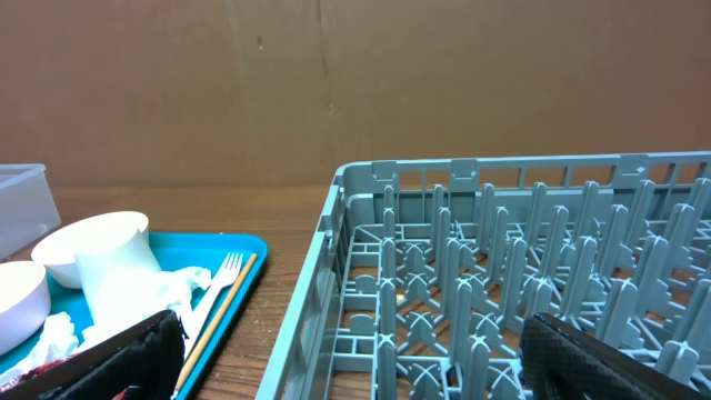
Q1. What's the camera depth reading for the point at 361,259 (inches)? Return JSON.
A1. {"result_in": 16}

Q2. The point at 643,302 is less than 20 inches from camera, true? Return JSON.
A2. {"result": true}

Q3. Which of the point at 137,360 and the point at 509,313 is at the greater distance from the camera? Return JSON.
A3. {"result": "point at 509,313"}

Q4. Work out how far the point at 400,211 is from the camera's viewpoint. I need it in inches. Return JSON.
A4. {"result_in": 18}

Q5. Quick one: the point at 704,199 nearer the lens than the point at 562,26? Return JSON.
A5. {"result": true}

